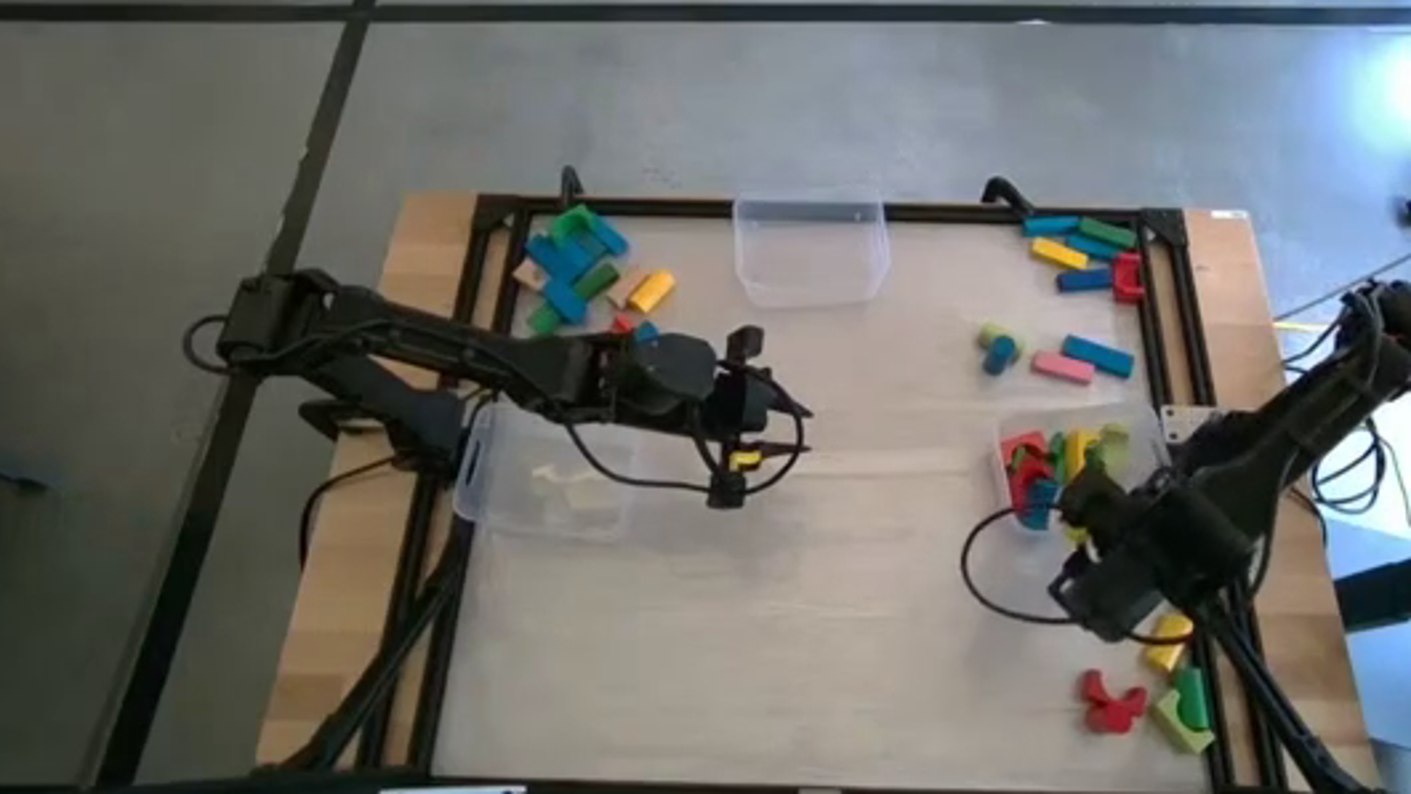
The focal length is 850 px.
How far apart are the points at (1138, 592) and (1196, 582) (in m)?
0.048
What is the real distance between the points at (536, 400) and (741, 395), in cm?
18.1
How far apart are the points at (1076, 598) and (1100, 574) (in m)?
0.029
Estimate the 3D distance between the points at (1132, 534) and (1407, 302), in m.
0.295
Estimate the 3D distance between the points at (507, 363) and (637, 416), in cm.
12.5
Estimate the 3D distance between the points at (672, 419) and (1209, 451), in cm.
57.6
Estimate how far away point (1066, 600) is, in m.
0.802
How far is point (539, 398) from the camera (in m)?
0.741
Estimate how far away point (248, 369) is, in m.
0.694
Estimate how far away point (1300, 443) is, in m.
0.652
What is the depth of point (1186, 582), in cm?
68.1
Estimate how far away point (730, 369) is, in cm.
78.1
